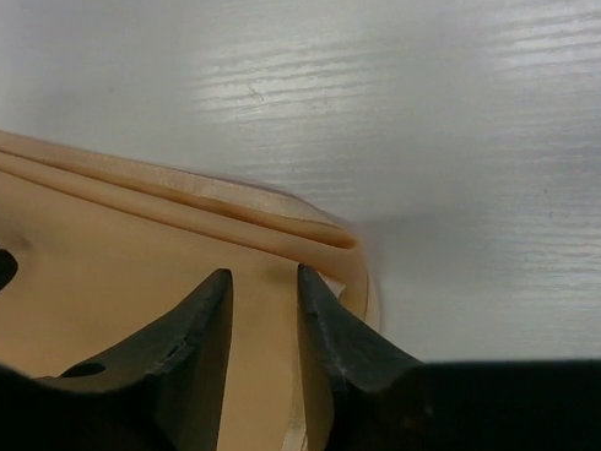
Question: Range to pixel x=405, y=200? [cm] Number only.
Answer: 16.8

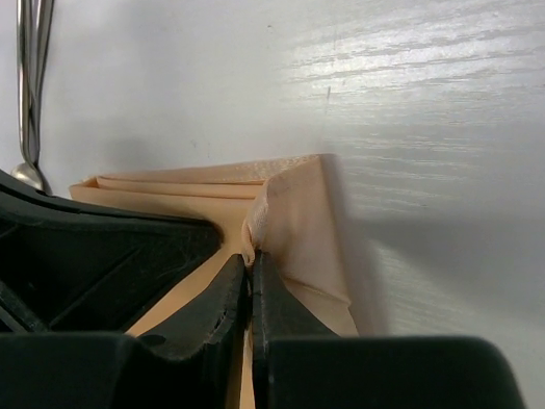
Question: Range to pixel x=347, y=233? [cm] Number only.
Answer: 15.9

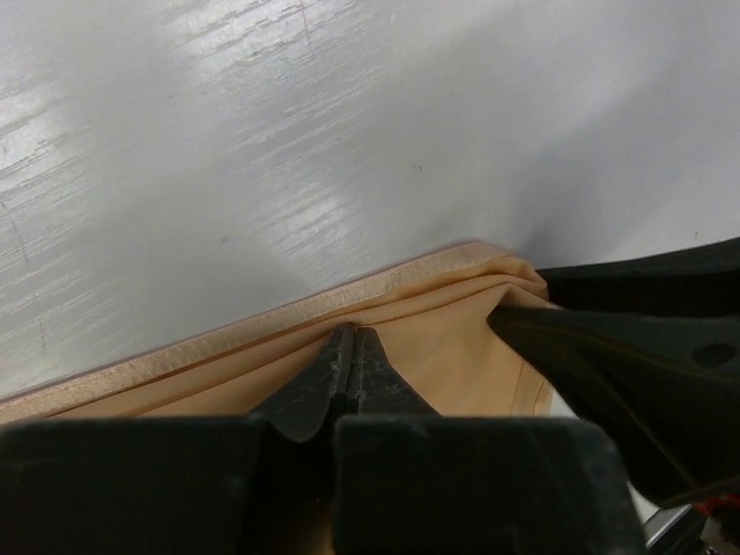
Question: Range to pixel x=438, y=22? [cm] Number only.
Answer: 12.8

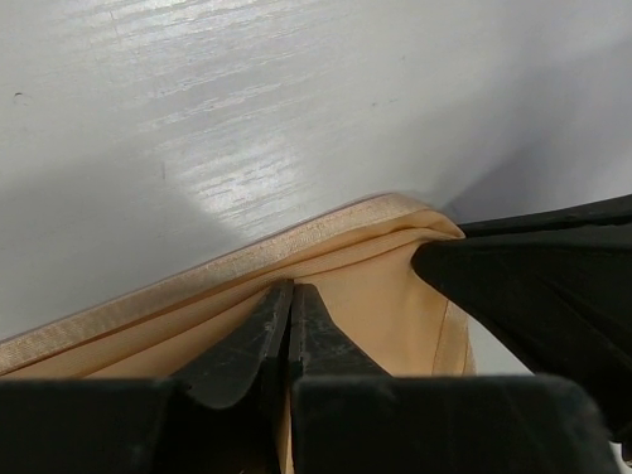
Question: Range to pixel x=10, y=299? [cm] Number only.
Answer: 11.5

